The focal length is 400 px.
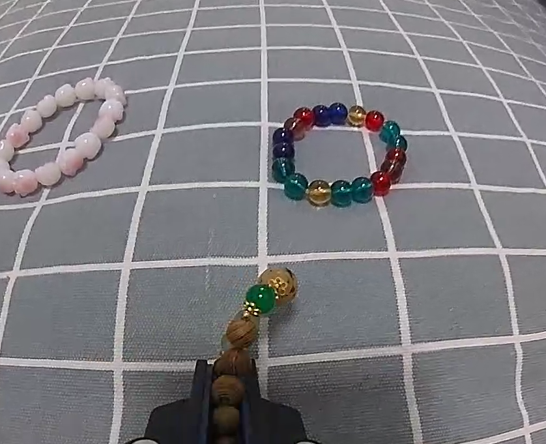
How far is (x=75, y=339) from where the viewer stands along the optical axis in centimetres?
12.2

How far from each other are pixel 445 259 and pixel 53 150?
185 millimetres

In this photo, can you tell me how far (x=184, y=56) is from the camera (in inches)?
8.85

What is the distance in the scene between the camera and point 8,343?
0.119 m

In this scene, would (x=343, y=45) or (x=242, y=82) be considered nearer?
(x=242, y=82)

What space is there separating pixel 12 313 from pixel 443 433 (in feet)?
0.530

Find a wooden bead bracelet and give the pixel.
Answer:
(229, 405)

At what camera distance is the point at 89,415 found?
10.8 centimetres

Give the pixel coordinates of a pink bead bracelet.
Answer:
[59,144]

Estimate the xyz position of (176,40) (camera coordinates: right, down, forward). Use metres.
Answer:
(-0.059, -0.120, 0.238)

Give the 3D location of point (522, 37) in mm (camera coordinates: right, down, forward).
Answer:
(233, -177, 291)

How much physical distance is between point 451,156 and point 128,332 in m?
0.164

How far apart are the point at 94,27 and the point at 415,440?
1.039ft

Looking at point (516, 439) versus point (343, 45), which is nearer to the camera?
point (516, 439)

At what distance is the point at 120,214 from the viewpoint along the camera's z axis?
0.154m

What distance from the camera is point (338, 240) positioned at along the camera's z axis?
0.151 meters

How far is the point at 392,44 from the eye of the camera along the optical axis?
0.804 feet

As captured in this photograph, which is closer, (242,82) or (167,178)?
(167,178)

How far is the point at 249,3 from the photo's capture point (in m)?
0.276

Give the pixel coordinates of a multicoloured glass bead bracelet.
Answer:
[339, 157]
